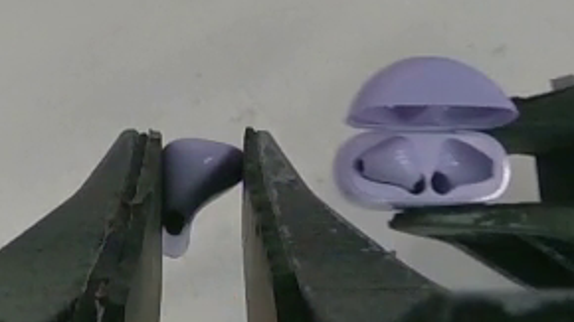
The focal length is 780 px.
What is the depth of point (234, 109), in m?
0.477
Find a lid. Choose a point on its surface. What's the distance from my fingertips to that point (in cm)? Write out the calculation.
Where the fingertips would meet: pixel (203, 149), depth ~ 14.9 cm
Lid: pixel (410, 95), depth ~ 21.1 cm
Ahead = object depth - fingertip depth = 21.1 - 14.9 = 6.2 cm
Right of the fingertips ~ 5.6 cm
Down from the fingertips ~ -0.7 cm
Total distance = sqrt(ahead**2 + right**2 + down**2) = sqrt(6.2**2 + 5.6**2 + (-0.7)**2) = 8.4 cm
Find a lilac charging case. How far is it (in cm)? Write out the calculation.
Position in the image: (420, 155)
Opposite edges: (425, 58), (425, 204)
Span in the image = 204 - 58 = 146 px
Real span ~ 4.1 cm
Depth = focal length * real span / span in the image = 780 * 4.1 / 146 = 21.9 cm
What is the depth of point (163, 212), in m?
0.144
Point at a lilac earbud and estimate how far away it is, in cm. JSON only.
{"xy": [198, 166], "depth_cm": 14.4}
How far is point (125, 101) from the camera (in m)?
0.456
